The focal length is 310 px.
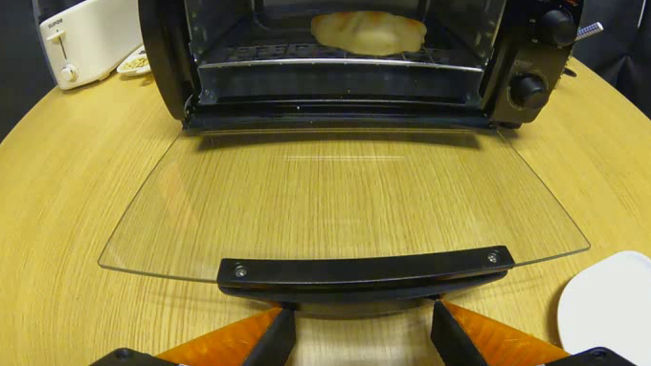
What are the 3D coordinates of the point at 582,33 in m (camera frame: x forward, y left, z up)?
(0.237, -0.315, 0.220)

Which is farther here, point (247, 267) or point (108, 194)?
point (108, 194)

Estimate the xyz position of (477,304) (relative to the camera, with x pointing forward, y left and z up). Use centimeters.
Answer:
(13.9, -8.0, -7.6)

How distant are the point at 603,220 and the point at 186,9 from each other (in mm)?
365

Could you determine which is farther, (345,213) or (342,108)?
(342,108)

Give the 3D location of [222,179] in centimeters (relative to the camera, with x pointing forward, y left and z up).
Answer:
(20.8, 7.3, 0.3)

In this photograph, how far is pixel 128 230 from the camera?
0.17 metres

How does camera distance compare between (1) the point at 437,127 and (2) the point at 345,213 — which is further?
(1) the point at 437,127

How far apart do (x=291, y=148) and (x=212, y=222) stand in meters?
0.09

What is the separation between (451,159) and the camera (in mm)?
217

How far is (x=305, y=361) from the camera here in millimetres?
124

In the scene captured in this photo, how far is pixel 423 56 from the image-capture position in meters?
0.21

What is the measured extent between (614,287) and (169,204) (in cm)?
31.0

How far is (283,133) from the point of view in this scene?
0.24 m

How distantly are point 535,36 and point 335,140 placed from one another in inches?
6.94

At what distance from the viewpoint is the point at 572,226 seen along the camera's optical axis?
0.17m

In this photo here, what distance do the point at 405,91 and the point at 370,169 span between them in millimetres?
77

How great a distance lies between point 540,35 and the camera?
14.9 cm

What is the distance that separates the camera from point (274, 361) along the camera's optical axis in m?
0.10

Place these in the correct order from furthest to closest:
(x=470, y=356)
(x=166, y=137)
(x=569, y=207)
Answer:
(x=166, y=137), (x=569, y=207), (x=470, y=356)

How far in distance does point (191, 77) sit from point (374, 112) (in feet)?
0.48

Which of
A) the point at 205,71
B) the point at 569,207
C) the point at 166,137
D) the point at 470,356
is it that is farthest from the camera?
the point at 166,137

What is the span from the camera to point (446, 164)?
212 mm
